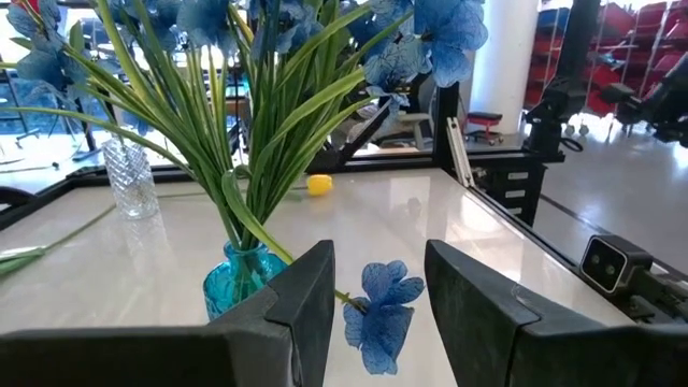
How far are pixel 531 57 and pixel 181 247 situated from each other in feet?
14.093

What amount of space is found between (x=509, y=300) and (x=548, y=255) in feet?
1.346

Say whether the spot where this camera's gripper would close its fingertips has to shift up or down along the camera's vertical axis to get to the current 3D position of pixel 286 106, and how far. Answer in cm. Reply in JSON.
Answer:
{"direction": "up", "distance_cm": 6.4}

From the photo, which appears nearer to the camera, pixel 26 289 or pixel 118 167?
pixel 26 289

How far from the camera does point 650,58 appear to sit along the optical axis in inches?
160.31

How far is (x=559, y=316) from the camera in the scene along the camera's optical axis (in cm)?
6.1

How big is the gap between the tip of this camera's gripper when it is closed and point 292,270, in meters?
0.035

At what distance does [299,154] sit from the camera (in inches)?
7.57

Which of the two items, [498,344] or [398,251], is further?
[398,251]

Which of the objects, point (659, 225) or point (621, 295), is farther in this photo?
point (659, 225)

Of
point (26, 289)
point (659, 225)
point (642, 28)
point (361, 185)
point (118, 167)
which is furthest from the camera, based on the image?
point (642, 28)

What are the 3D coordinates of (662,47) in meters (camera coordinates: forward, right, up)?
(3.985, 3.641, 1.722)

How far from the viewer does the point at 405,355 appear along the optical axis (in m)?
0.286

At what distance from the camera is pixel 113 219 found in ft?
1.731

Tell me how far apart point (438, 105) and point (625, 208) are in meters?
2.698

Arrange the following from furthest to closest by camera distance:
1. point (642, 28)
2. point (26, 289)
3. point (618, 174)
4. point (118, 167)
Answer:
1. point (642, 28)
2. point (618, 174)
3. point (118, 167)
4. point (26, 289)

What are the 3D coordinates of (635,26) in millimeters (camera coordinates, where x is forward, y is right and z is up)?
(4082, 3416, 2021)

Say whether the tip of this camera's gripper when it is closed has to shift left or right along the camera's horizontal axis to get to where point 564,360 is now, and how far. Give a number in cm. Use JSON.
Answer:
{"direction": "right", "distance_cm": 2.0}

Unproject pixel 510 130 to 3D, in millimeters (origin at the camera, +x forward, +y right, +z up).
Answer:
(3878, 1819, 742)

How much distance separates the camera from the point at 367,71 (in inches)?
4.92

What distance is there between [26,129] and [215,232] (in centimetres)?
537.3

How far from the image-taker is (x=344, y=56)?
0.560ft

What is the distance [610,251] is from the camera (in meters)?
0.327

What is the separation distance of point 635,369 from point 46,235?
631 millimetres

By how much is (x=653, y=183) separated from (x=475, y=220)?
142.56 inches

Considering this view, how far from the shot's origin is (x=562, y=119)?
0.714 metres

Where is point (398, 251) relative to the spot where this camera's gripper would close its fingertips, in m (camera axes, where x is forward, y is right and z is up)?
(0.331, 0.054, -0.049)
